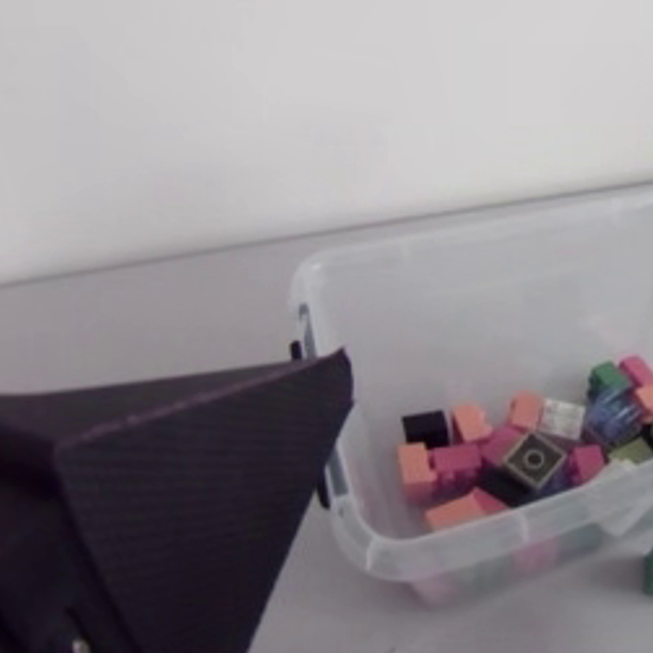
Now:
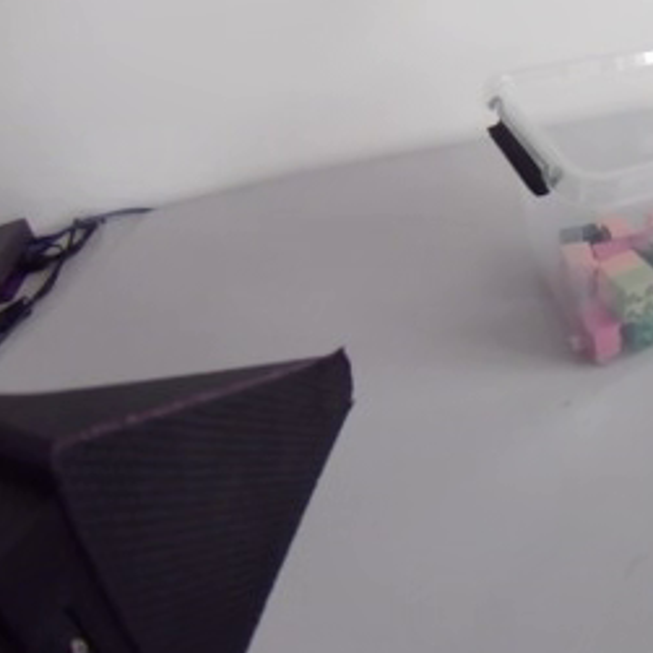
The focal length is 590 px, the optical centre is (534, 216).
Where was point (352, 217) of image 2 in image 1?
[169, 345]
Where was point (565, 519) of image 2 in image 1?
out of view
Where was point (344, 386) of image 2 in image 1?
on the gripper
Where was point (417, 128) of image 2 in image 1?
[251, 219]
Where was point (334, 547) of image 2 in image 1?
out of view
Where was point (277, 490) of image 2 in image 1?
on the gripper
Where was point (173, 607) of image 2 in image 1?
on the gripper
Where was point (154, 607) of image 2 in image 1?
on the gripper
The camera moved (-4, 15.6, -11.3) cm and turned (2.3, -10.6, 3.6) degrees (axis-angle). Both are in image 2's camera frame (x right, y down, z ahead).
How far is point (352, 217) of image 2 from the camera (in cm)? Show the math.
Same point in image 1: (169, 345)
Lens distortion: too large to triangulate
Depth by eye ~ 62.5 cm
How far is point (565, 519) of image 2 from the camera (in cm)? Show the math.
Same point in image 1: out of view, so can't triangulate
Depth by eye ~ 32.6 cm
